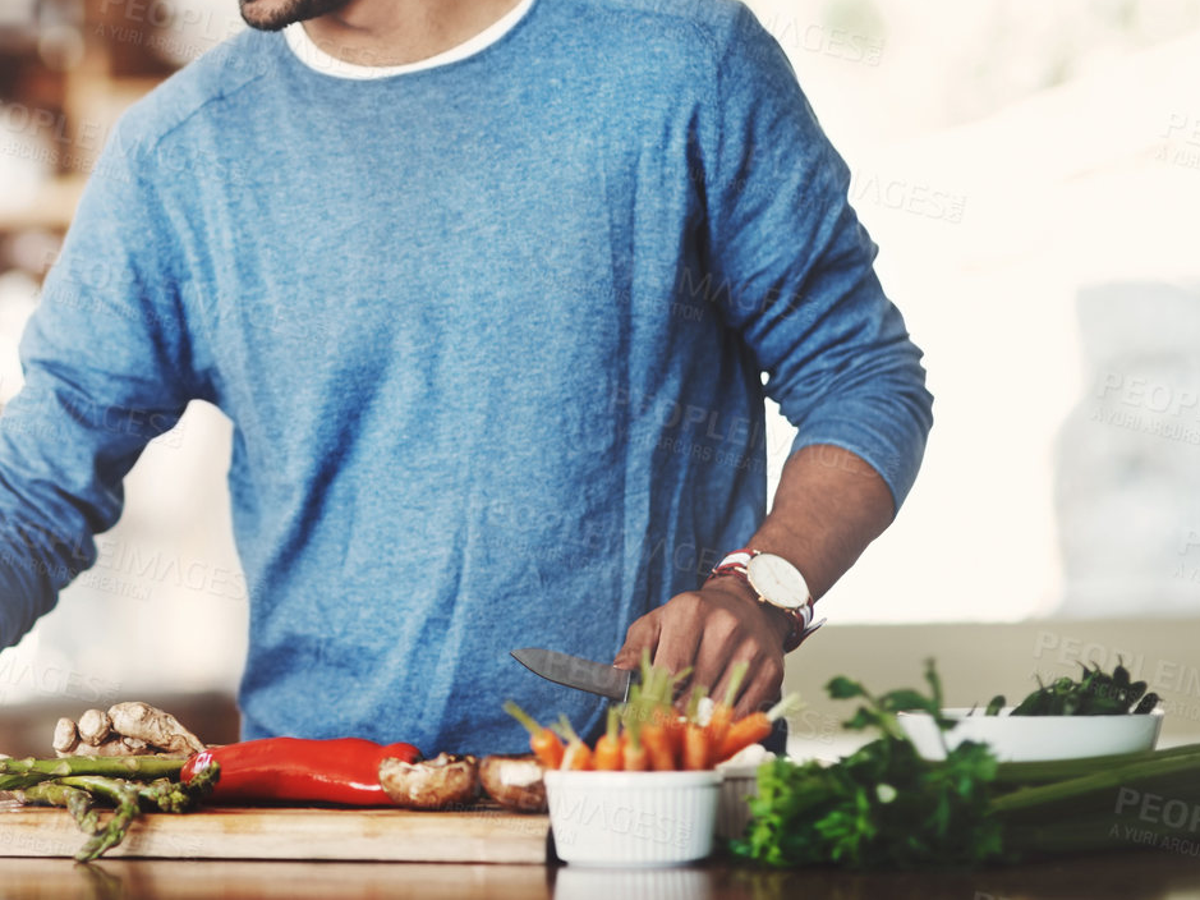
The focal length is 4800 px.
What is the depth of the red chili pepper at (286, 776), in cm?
242.9
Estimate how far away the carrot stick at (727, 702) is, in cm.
230.9
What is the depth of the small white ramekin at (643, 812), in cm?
228.1
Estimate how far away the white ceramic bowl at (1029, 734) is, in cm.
231.2
